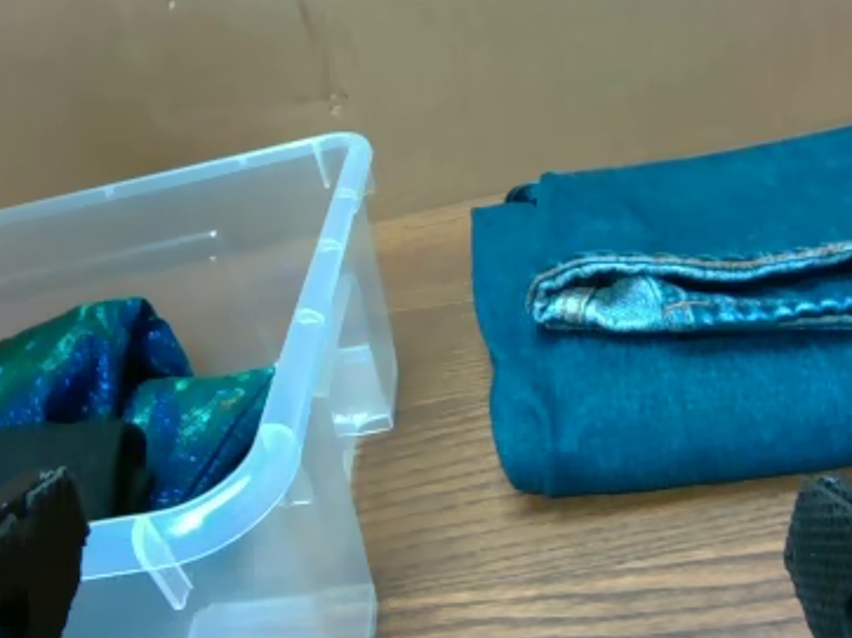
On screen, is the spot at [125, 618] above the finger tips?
No.

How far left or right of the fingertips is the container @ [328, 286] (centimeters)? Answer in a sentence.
Lining my fingers up with the container @ [328, 286] takes a sideways move of 3.9 cm left.

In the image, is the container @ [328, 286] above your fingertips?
Yes.

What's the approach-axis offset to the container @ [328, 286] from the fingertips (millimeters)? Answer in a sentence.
Looking down the gripper's axis, the fingertips are behind the container @ [328, 286] by 166 mm.

